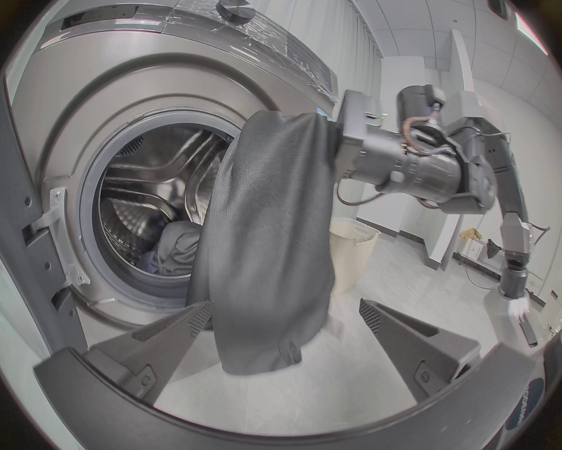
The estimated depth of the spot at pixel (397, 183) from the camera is 0.12m.
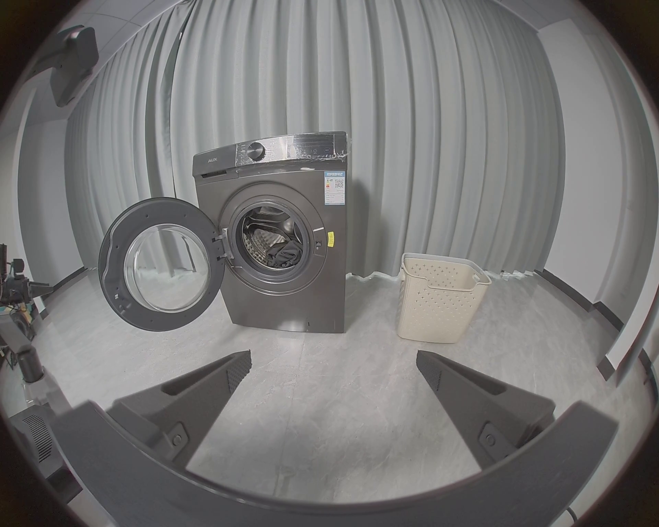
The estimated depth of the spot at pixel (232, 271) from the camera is 0.73m.
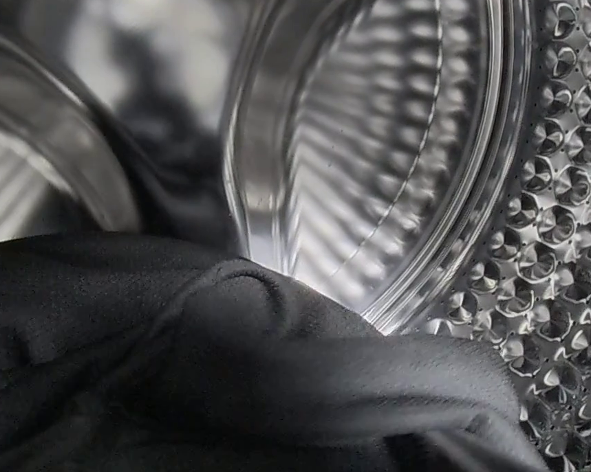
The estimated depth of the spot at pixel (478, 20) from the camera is 0.23m.
